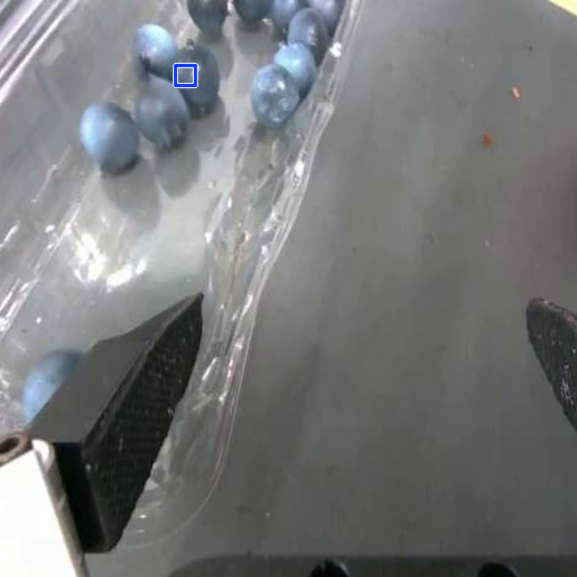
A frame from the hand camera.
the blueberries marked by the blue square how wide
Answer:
About 1.8 centimeters
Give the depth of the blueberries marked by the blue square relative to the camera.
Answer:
About 16.2 centimeters
